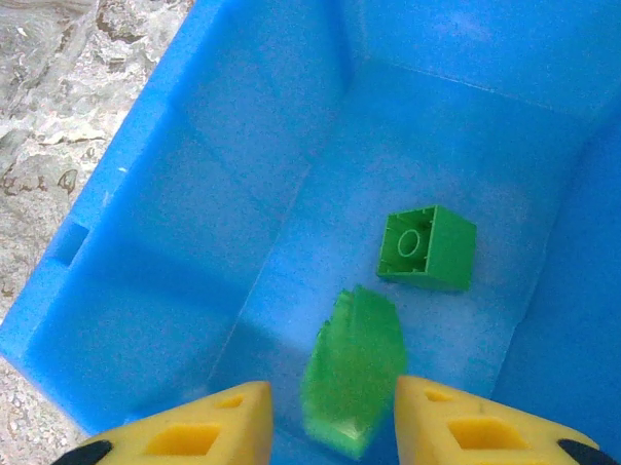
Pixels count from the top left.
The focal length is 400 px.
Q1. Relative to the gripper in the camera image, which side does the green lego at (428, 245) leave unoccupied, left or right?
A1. left

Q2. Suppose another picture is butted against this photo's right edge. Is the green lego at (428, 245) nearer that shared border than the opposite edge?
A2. yes

